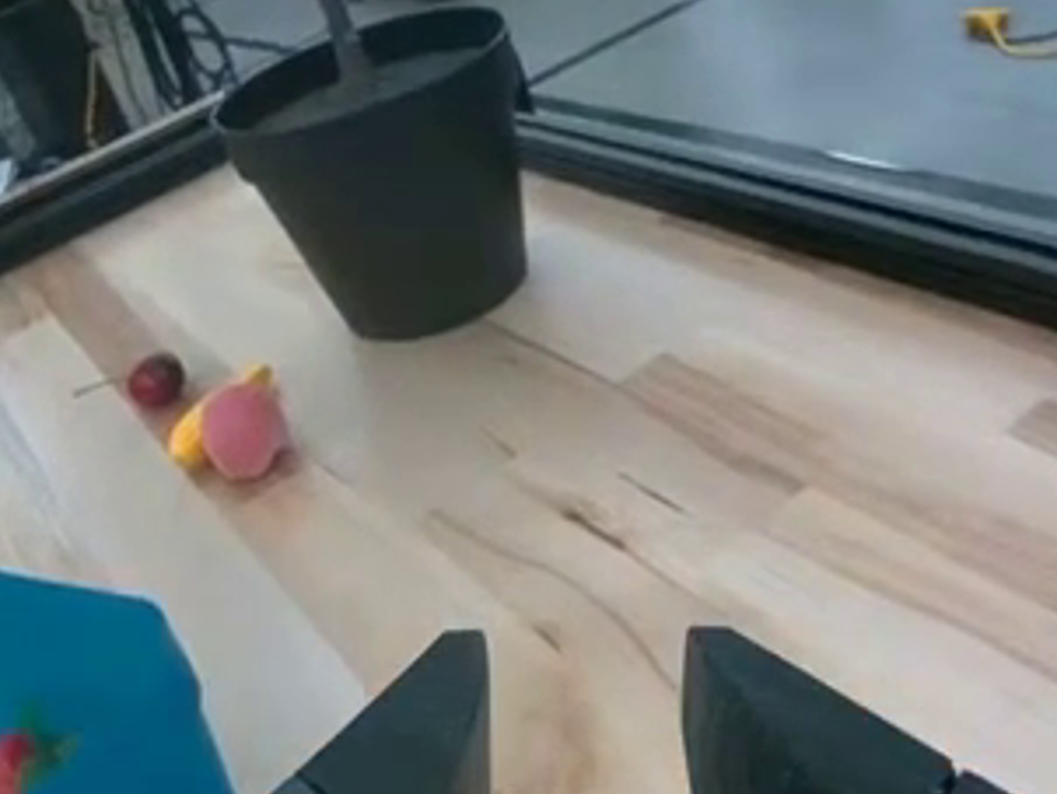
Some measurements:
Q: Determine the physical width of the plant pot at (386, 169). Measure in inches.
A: 3.7 inches
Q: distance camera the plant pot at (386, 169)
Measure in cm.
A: 40.9 centimeters
